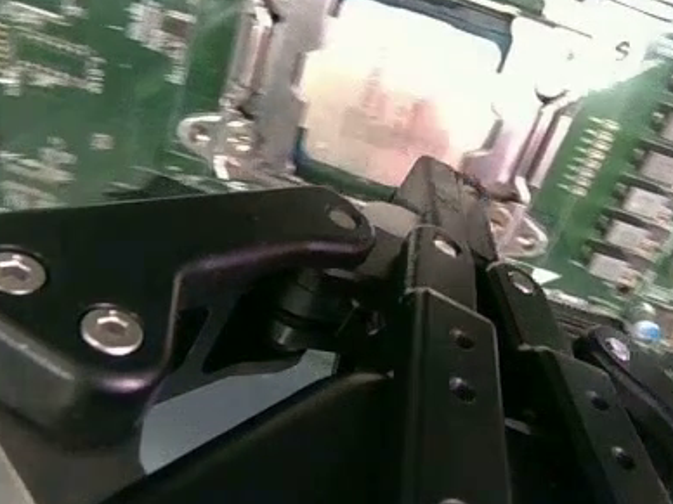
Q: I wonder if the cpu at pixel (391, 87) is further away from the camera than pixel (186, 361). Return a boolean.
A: True
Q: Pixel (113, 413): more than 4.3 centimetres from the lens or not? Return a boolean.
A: True
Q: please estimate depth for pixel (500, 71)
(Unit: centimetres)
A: I'd estimate 16.2 centimetres.
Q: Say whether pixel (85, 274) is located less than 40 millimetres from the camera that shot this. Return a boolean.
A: False
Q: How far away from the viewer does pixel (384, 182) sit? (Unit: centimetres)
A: Close to 18.4 centimetres.
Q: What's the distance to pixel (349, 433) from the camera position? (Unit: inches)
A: Depth: 3.1 inches.
